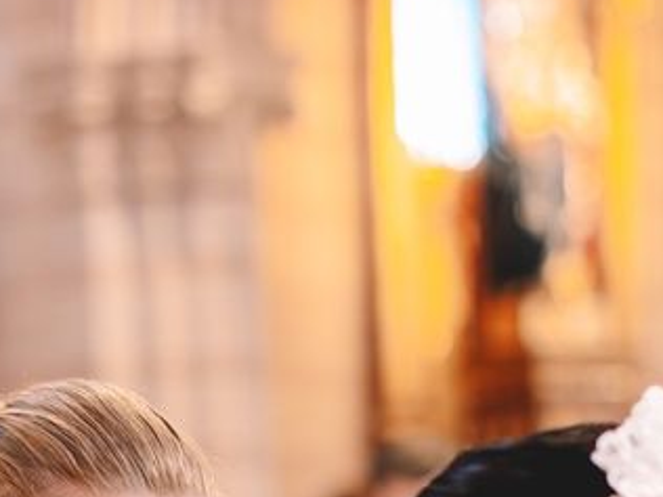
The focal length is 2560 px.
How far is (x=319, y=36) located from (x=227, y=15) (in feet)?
6.80

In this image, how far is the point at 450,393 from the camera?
13.3m

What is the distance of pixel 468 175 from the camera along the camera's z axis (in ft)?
44.9

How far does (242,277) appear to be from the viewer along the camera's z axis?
36.0ft

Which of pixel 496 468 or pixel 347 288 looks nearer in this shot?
pixel 496 468

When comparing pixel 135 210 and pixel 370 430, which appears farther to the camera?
pixel 370 430

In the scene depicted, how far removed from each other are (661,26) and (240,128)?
4102mm

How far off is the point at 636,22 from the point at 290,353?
3.07 m

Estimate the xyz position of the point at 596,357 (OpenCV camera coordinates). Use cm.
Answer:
(142, 59, 1384)

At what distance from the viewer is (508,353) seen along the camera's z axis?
530 inches

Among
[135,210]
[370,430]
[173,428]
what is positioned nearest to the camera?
[173,428]

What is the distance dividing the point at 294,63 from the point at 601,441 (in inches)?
332

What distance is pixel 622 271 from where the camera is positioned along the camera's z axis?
14.2 metres

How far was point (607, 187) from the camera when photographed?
46.8ft

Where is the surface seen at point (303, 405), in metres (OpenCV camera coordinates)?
(-0.14, 0.78, 12.75)

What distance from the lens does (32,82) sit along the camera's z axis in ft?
35.6

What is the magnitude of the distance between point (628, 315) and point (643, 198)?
0.69 m

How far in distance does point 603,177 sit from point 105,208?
4.32 meters

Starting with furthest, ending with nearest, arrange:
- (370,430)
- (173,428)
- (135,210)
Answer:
1. (370,430)
2. (135,210)
3. (173,428)

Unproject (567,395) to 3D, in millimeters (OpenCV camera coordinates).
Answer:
(1241, 772, 13561)

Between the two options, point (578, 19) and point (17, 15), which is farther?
point (578, 19)

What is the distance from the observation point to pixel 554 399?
1351 centimetres

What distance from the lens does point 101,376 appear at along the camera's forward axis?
418 inches
